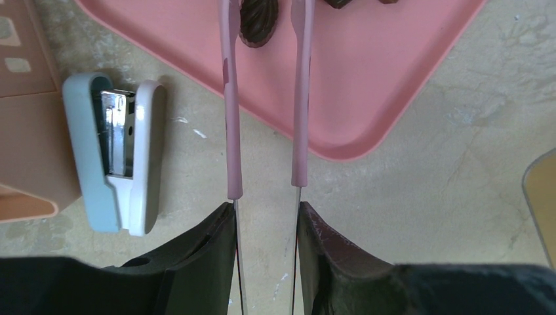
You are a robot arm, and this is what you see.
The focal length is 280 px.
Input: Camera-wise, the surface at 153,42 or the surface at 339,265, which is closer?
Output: surface at 339,265
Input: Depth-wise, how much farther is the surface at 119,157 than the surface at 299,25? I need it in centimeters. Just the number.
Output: 3.0
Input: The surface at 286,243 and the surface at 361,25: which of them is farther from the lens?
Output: surface at 286,243
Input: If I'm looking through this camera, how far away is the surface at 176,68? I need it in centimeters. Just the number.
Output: 16.9
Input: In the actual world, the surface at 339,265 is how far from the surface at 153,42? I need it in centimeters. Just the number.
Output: 17.2
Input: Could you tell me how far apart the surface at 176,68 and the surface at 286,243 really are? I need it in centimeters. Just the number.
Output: 15.4
